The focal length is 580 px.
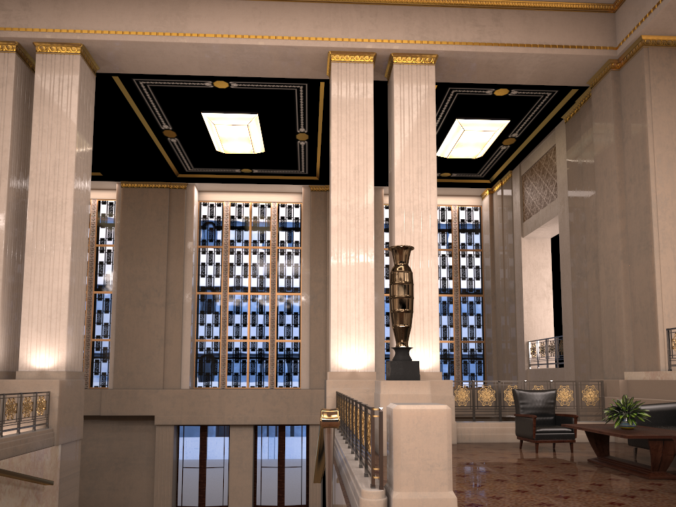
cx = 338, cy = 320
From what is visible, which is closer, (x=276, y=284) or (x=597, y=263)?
(x=597, y=263)

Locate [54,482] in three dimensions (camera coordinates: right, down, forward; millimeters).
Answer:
(-4124, 2365, 8459)

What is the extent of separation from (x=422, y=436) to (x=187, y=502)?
13.1 metres

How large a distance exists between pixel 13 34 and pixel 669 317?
1108cm

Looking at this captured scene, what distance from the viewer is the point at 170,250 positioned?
15.9m

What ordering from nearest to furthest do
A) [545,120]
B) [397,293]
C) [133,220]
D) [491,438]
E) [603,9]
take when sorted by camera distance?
1. [397,293]
2. [491,438]
3. [603,9]
4. [545,120]
5. [133,220]

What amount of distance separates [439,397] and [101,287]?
1127 cm

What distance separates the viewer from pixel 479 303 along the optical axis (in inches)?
664

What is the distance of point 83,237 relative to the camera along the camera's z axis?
959 centimetres

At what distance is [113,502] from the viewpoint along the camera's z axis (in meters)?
15.4

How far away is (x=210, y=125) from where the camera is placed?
1248cm

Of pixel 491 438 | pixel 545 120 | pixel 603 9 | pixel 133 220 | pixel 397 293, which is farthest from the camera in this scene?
pixel 133 220

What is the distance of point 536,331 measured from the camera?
1422cm

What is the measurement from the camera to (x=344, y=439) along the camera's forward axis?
693 centimetres

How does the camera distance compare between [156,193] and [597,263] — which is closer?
[597,263]

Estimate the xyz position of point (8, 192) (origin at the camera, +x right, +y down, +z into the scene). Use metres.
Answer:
(-5.19, -2.02, 9.18)

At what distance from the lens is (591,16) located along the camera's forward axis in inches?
384

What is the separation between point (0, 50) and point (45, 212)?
2784 mm

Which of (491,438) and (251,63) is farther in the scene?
(251,63)

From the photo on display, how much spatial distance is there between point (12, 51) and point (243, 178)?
7151 mm

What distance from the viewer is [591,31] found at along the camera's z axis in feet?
31.9

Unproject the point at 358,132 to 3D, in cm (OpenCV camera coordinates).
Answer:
(33, -308, 952)

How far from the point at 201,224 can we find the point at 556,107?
977 centimetres
